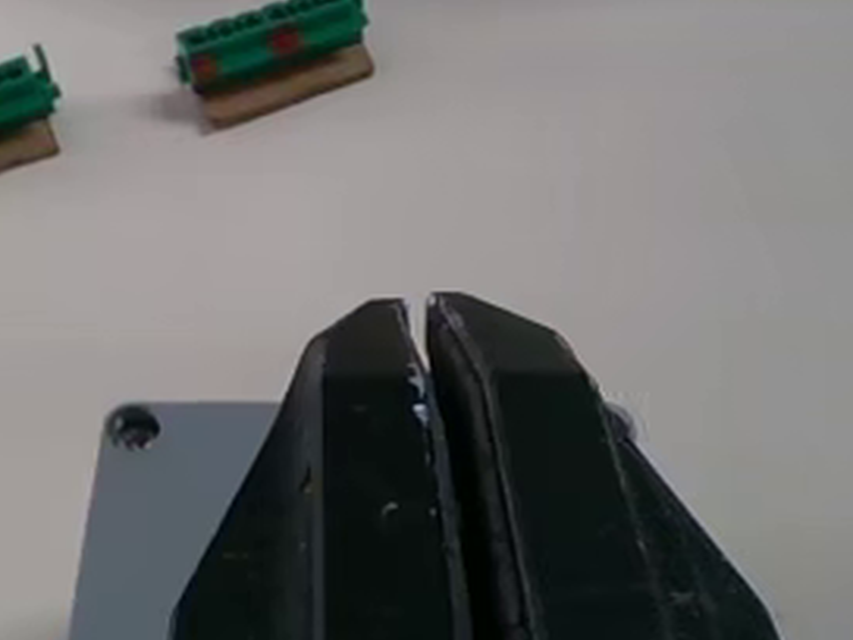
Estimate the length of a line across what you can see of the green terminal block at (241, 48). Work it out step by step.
True size ≈ 5.0 cm
Opposite edges: (176, 71), (363, 7)
Size in pixels = √((363 - 176)² + (71 - 7)²) = 198 px
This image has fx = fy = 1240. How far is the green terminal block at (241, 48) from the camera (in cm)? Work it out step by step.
Distance = focal length × true size / size in pixels = 1240 × 5.0 / 198 = 31.3 cm
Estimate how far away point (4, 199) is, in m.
0.293
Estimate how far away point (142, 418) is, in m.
0.187
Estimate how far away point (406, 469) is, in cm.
7.0
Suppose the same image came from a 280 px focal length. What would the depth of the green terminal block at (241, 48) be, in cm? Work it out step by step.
Distance = focal length × true size / size in pixels = 280 × 5.0 / 198 = 7.1 cm
